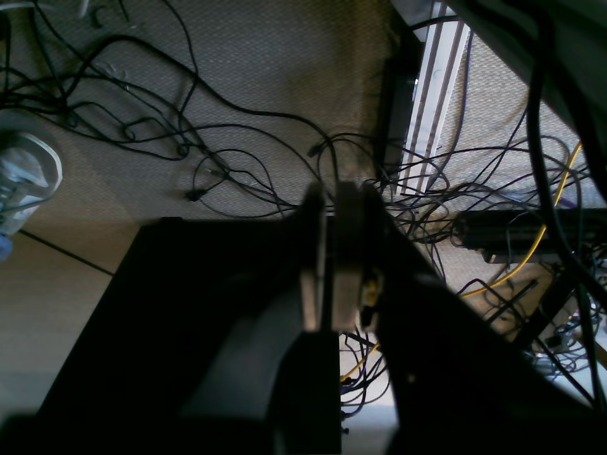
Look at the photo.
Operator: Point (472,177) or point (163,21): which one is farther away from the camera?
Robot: point (472,177)
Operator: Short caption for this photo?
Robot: Tangled cables around dark equipment
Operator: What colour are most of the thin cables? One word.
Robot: Black
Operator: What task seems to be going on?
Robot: Unclear; perhaps reaching among tangled cables
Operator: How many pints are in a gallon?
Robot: Eight pints
